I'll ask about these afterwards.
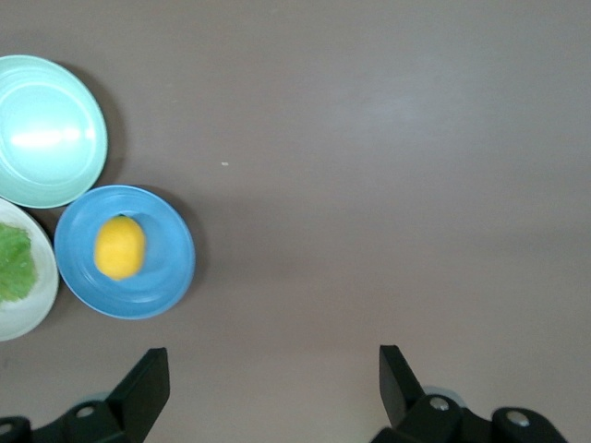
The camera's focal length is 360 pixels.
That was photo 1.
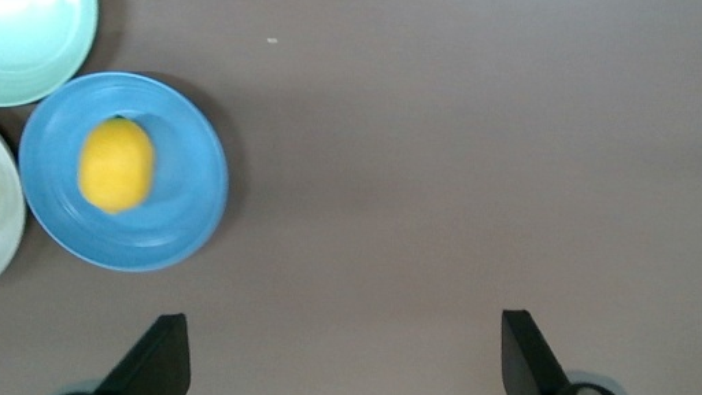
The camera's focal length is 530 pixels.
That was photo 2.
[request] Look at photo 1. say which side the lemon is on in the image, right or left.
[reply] left
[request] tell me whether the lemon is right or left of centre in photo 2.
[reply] left
